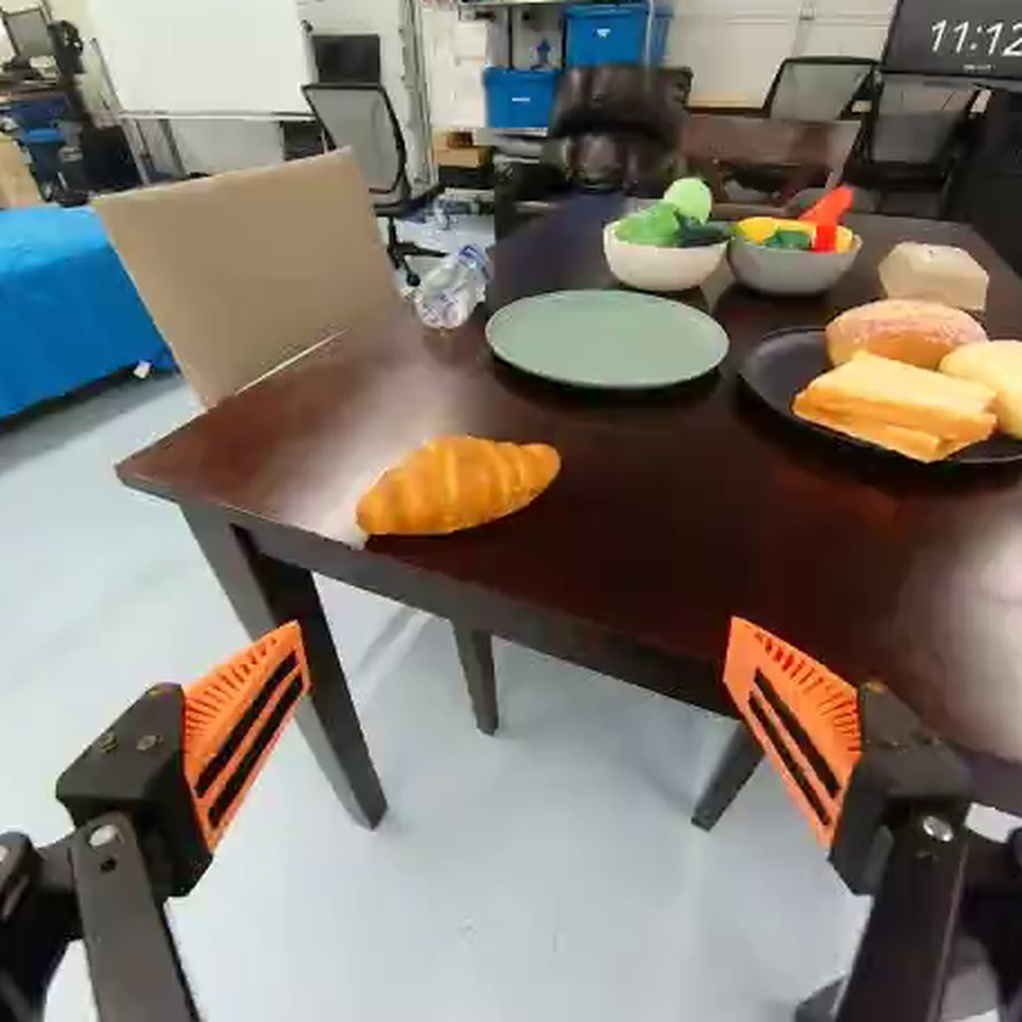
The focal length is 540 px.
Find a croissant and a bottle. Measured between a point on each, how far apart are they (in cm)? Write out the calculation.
Croissant: pixel (459, 486), depth: about 33.8 cm
Bottle: pixel (450, 289), depth: about 59.6 cm
Offset across the image: about 23.1 cm
Depth offset = 59.6 - 33.8 = 25.8 cm
Straight-line distance = sqrt(offset across the image^2 + depth offset^2) = sqrt(23.1^2 + 25.8^2) = 34.6 cm
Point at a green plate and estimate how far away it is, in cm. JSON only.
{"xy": [607, 336], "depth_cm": 59.8}
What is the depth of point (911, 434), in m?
0.39
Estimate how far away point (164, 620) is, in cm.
116.4
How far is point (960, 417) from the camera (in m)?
0.37
